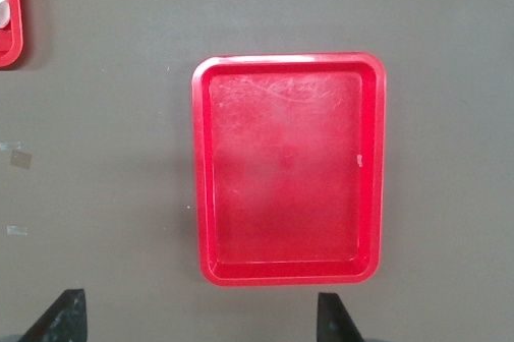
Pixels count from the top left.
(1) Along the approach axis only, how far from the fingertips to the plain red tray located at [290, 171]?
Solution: 41.8 cm.
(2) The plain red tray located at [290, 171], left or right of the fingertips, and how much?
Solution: Right 10.2 cm.
